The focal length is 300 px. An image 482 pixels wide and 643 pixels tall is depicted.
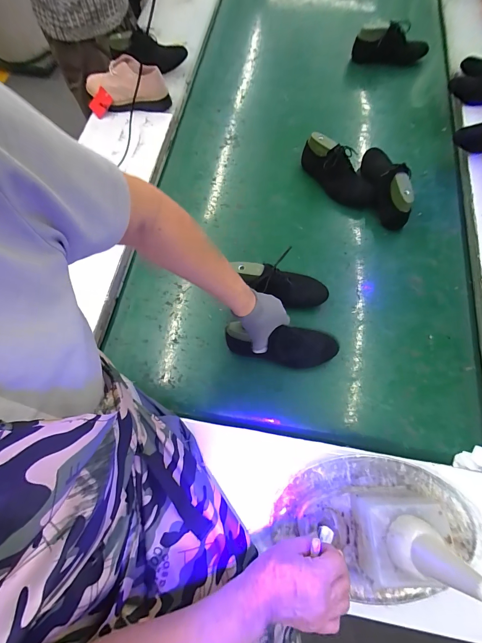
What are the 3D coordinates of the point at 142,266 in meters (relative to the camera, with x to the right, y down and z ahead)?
(-0.255, -0.143, 0.768)

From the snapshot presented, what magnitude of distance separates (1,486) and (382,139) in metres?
1.127

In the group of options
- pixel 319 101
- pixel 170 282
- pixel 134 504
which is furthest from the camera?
pixel 319 101

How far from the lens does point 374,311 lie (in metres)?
0.708

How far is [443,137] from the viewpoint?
3.029ft

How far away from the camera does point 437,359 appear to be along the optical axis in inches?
25.90

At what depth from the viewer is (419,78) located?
102.8cm

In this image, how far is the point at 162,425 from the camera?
1.552ft

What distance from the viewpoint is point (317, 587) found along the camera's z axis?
0.345 meters

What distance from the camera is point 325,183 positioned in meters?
0.811

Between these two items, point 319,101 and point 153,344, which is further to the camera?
point 319,101

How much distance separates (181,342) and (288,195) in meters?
0.519

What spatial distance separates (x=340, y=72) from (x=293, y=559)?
1458mm

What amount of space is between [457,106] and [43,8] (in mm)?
1367

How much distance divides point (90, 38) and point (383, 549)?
1606mm

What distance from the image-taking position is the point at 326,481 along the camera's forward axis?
53.2 centimetres

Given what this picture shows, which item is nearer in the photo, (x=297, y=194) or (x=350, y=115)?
(x=297, y=194)

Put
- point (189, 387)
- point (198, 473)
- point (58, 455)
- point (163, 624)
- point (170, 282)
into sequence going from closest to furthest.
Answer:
point (58, 455), point (163, 624), point (198, 473), point (189, 387), point (170, 282)

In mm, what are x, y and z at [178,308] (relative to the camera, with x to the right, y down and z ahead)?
(-154, -32, 731)

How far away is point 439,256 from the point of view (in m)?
0.756

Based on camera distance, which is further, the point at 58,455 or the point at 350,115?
the point at 350,115

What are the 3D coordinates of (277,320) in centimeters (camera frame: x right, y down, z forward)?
(7.3, -0.2, 58.9)

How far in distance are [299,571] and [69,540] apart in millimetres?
272
